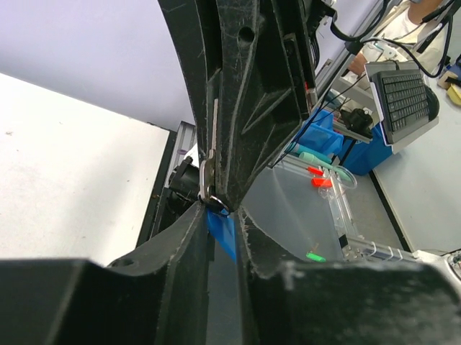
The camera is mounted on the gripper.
Right now, the blue tag is 0.016 metres from the gripper tips.
